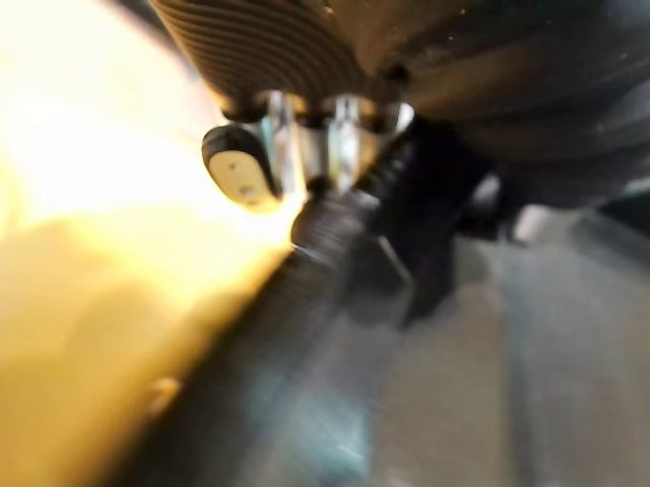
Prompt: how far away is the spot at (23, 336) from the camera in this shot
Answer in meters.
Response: 0.115 meters

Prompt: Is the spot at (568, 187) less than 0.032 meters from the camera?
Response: no

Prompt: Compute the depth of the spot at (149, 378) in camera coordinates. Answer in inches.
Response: 4.3 inches

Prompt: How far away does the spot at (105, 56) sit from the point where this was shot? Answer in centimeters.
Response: 10.6 centimeters

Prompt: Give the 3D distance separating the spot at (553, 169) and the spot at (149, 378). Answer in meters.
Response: 0.134 meters

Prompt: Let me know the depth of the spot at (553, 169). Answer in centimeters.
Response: 5.8 centimeters

